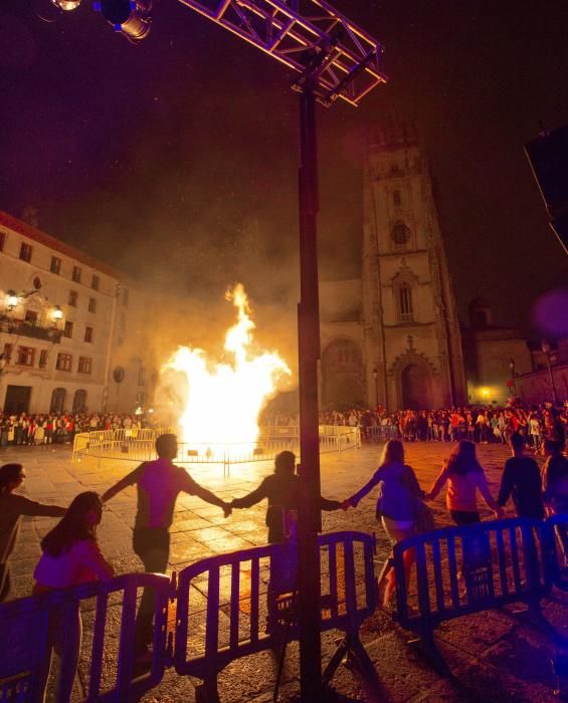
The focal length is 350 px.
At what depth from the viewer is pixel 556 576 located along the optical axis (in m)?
3.70

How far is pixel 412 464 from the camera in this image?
1272 cm

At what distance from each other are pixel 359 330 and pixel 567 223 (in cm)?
3346

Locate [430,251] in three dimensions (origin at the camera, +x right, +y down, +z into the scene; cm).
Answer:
(1443, -983, 3422)

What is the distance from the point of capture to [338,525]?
637cm

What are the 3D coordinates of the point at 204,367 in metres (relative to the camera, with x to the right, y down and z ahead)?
(-5.02, 0.99, 22.02)

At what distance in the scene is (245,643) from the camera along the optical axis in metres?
2.85

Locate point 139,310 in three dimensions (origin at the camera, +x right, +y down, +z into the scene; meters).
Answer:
(-17.28, -4.86, 41.56)

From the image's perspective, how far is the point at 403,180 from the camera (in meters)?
36.8

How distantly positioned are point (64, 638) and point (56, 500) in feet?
22.6

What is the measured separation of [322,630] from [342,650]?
210 mm

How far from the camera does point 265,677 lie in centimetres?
287

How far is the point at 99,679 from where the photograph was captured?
7.44 feet

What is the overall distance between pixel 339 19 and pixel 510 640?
816 cm

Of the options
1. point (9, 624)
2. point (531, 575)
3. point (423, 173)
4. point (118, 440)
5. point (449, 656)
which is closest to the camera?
point (9, 624)

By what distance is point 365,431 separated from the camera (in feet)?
77.2

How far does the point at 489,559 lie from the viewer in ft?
11.6

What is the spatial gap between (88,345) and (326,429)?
24120 millimetres

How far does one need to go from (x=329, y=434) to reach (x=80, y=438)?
12.0 m

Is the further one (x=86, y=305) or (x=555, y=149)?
(x=86, y=305)

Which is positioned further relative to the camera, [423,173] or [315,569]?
[423,173]

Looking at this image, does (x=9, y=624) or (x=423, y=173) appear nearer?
(x=9, y=624)

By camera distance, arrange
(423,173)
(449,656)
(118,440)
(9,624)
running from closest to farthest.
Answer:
(9,624), (449,656), (118,440), (423,173)
